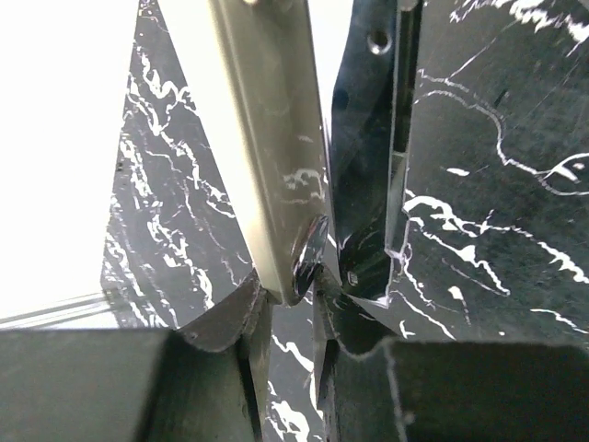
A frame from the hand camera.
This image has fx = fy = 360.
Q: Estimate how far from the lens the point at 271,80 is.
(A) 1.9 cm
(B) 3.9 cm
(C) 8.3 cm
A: C
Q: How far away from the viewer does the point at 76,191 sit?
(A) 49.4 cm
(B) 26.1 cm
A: A
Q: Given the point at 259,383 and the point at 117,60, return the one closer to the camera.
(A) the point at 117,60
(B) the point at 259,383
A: B
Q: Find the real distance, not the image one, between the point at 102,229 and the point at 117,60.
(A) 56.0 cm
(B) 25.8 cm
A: B
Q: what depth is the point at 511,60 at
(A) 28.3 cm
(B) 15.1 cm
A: B
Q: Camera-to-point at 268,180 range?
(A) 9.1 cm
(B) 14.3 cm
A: A
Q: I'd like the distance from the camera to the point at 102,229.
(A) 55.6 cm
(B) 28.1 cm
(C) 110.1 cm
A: A
